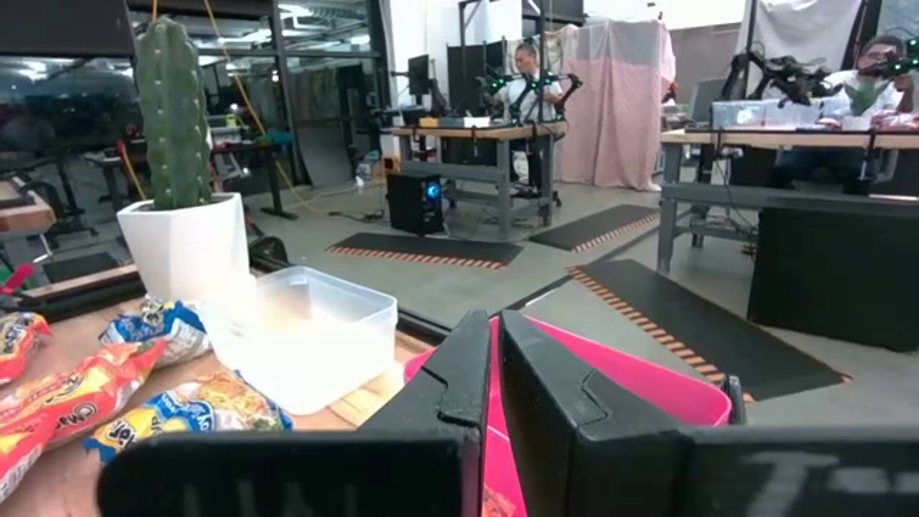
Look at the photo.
Q: What left/right and up/down correction puts the red-yellow Maruchan packet at (x=81, y=395) dead ahead of the jaws? Use cm.
A: 30 to the left, 17 down
Q: What's the remaining forward stroke to the red-yellow Maruchan packet at (x=81, y=395)? Use cm.
A: 20
